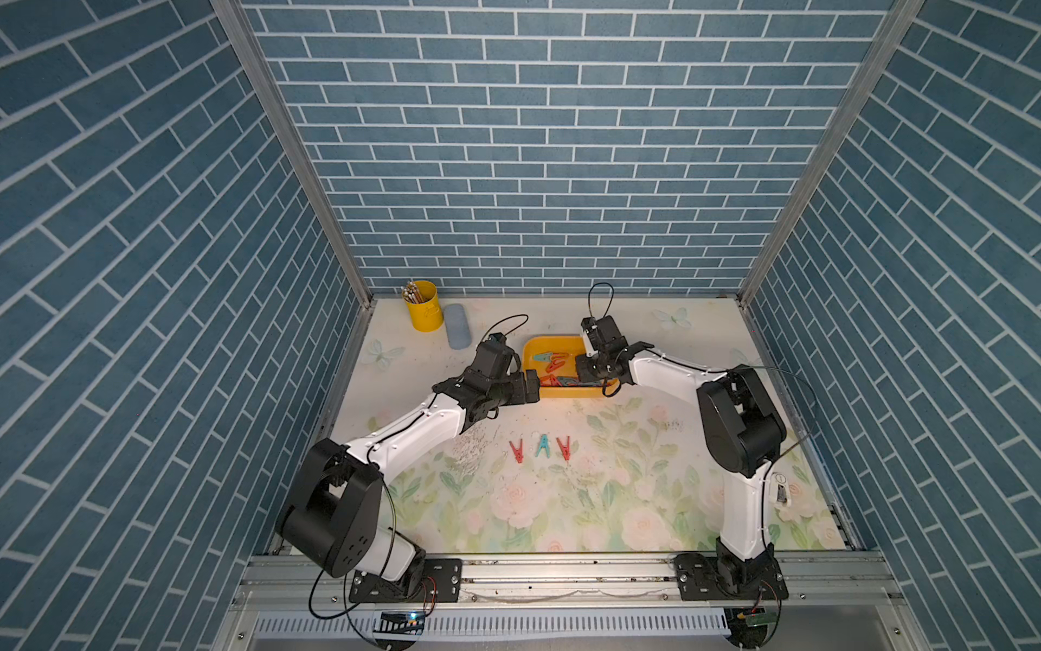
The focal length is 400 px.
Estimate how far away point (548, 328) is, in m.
1.158
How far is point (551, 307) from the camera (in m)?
1.220
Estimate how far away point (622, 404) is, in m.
0.995
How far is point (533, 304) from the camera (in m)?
1.213
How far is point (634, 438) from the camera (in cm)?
94.4
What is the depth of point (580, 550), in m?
0.793
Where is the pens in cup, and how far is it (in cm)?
(410, 293), 100.0 cm
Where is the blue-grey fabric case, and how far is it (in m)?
(457, 329), 1.120 m
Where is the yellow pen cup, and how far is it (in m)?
(426, 315), 1.077 m
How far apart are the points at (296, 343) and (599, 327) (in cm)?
69.0
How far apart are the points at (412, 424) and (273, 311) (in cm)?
53.2
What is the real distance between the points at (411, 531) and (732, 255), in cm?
109.1
